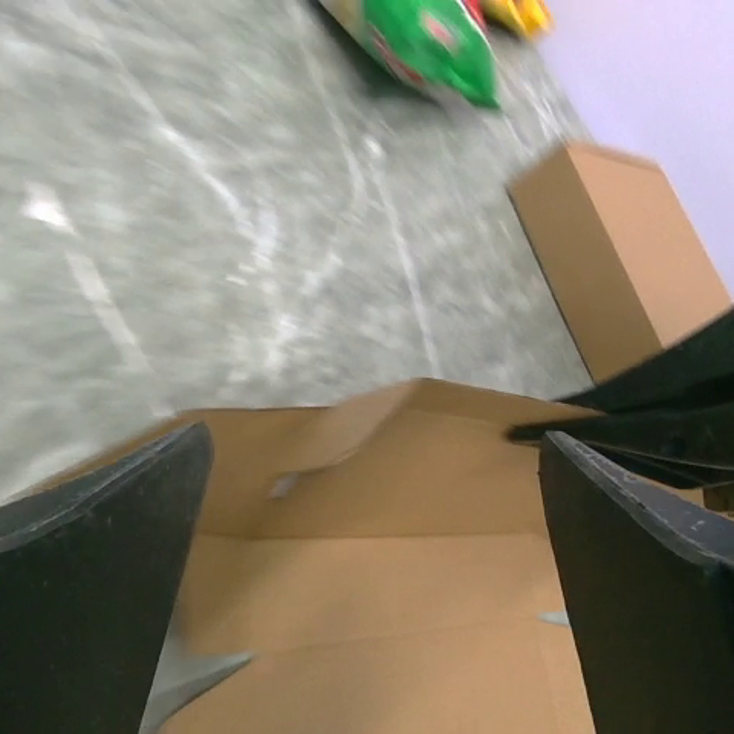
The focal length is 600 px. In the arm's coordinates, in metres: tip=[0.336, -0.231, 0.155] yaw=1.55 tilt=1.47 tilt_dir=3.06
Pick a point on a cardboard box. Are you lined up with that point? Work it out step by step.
Cardboard box: pixel (633, 279)
Going straight down, the gripper lands at: (193, 560)
Error right in the picture ≈ 0.265 m
Error up in the picture ≈ 0.239 m
Picture right, in the arm's axes = (cos(yaw), sin(yaw)) = (cos(1.55), sin(1.55)) = (0.021, 1.000)
Picture up, in the arm's axes = (-sin(yaw), cos(yaw)) = (-1.000, 0.021)
Move = error right · picture right + error up · picture up = 0.265 · (0.021, 1.000) + 0.239 · (-1.000, 0.021) = (-0.233, 0.270) m
New position = tip + move = (0.336, -0.231) + (-0.233, 0.270) = (0.103, 0.039) m
Distance to move = √((-0.233)² + 0.270²) = 0.357 m
Lined up (within 0.02 m)? 0.357 ≥ 0.02, so no
